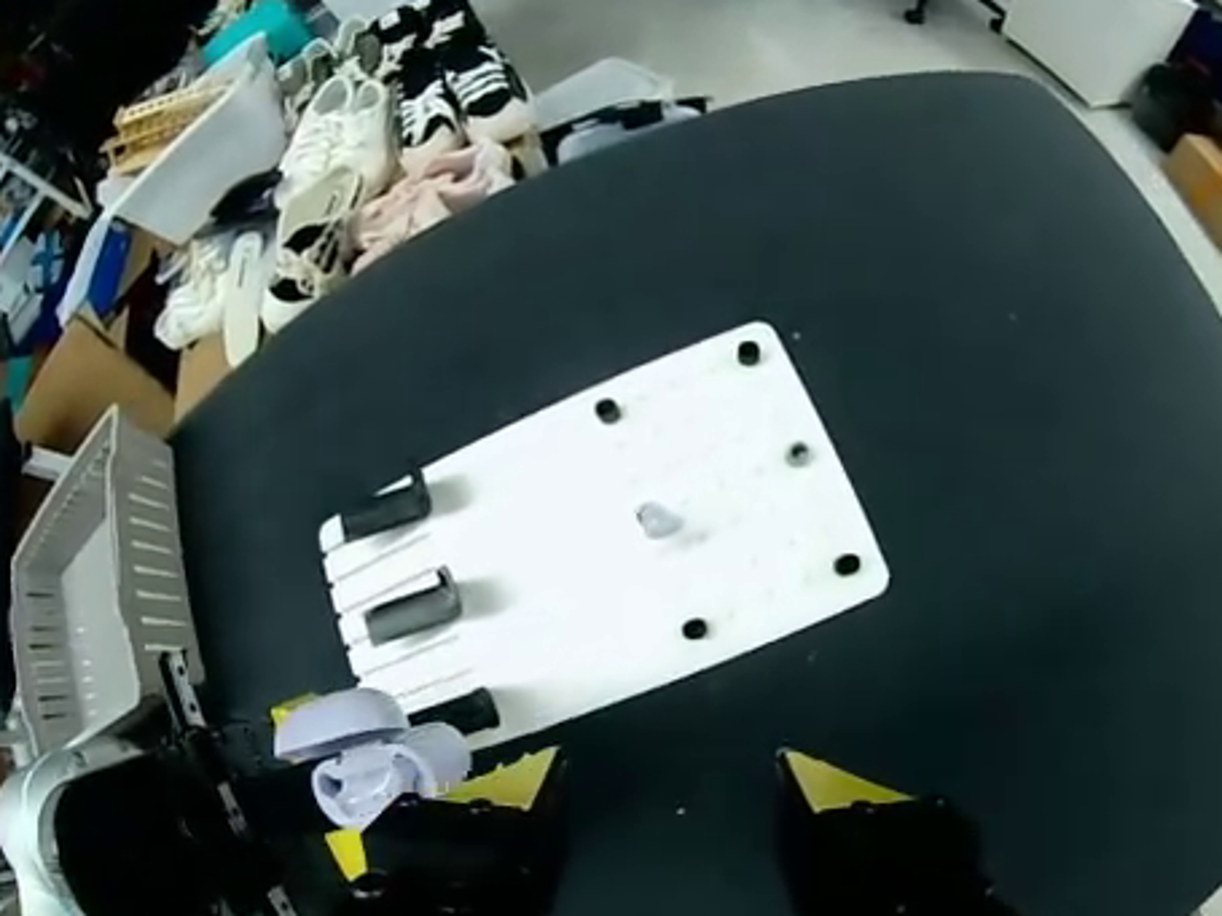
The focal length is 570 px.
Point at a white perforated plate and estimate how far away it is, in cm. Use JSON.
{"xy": [581, 605], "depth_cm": 28.5}
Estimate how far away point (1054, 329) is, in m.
0.28
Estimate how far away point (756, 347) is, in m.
0.28
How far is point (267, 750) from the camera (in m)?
0.15
